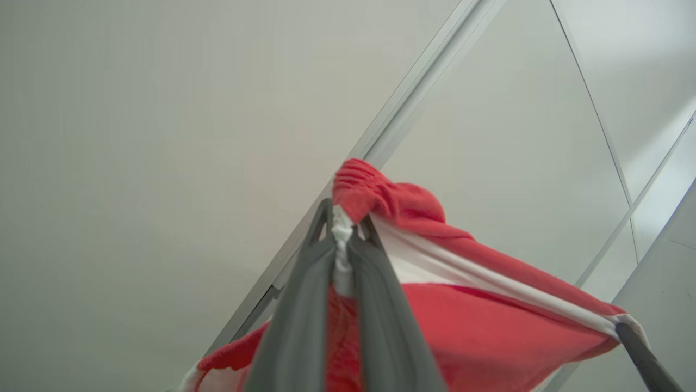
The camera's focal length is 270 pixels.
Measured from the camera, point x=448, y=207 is 54 centimetres away.
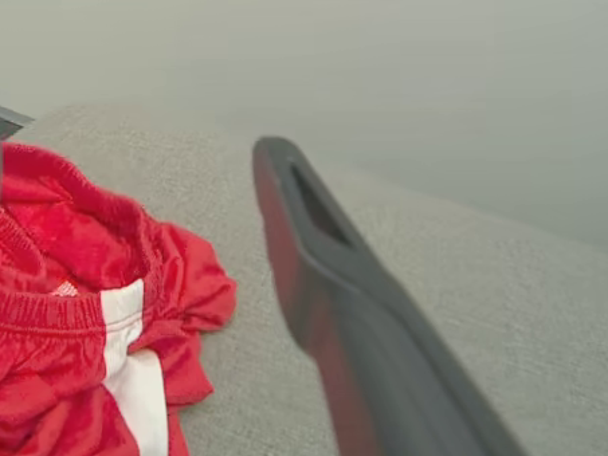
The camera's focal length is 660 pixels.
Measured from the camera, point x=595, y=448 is 36 centimetres away.
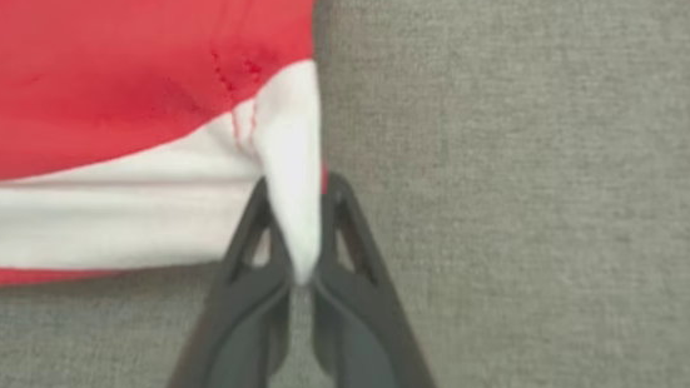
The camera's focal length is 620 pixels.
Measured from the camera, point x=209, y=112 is 16 centimetres away.
